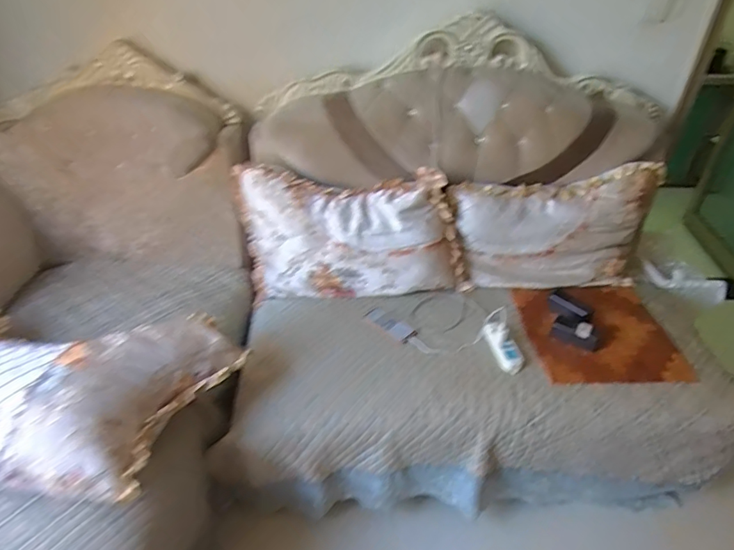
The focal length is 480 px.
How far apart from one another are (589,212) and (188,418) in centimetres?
132.4

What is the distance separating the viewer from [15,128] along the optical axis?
162.6 cm

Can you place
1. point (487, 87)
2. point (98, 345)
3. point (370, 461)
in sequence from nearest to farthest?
1. point (98, 345)
2. point (370, 461)
3. point (487, 87)

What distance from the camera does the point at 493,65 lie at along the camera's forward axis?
1.567 meters

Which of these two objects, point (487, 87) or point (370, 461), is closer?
point (370, 461)

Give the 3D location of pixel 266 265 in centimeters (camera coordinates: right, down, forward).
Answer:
(-33.6, -3.2, 161.0)

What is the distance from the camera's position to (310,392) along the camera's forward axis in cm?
124.5

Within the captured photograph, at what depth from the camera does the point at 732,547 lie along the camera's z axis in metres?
1.273

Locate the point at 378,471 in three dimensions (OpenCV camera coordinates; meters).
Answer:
(0.031, 0.516, 1.260)

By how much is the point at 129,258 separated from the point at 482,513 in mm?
1424

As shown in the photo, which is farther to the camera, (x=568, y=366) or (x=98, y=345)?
(x=568, y=366)

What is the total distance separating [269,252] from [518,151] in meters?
0.863

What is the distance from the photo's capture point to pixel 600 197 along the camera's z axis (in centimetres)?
151.2

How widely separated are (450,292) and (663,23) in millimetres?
1162

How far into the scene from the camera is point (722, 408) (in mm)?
1203

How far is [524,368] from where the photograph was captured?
4.221 feet

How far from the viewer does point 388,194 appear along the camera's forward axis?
151.8cm

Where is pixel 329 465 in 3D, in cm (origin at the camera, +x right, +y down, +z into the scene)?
(-9.7, 49.6, 124.4)

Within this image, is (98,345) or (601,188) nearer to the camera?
(98,345)

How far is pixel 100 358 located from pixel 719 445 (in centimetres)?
154.2

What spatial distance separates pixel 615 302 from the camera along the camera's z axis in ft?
4.989

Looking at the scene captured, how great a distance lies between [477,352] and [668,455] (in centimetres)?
56.4

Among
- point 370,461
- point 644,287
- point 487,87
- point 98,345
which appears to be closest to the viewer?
point 98,345
